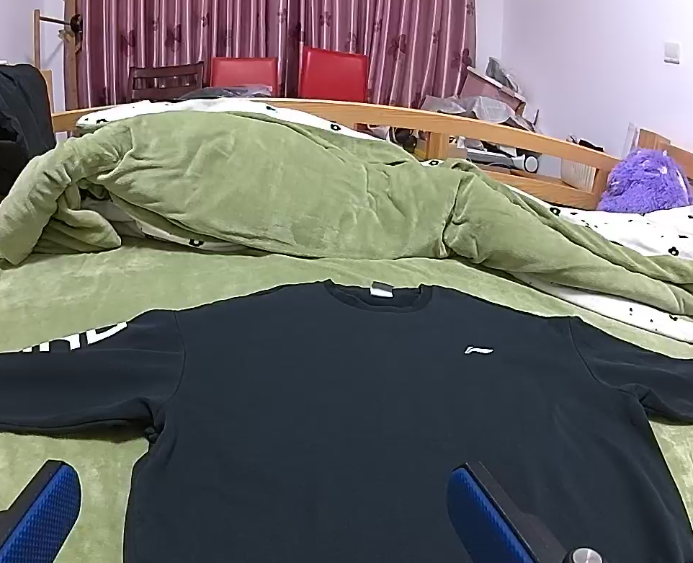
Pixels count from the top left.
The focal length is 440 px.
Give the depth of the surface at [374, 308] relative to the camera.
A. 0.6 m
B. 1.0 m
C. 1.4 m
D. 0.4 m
A
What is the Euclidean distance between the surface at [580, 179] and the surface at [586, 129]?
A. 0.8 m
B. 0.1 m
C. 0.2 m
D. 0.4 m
D
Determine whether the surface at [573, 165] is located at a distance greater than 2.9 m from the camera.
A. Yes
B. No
B
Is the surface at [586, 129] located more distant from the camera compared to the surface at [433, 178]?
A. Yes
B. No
A
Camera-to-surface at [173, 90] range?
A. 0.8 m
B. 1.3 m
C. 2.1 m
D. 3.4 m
C
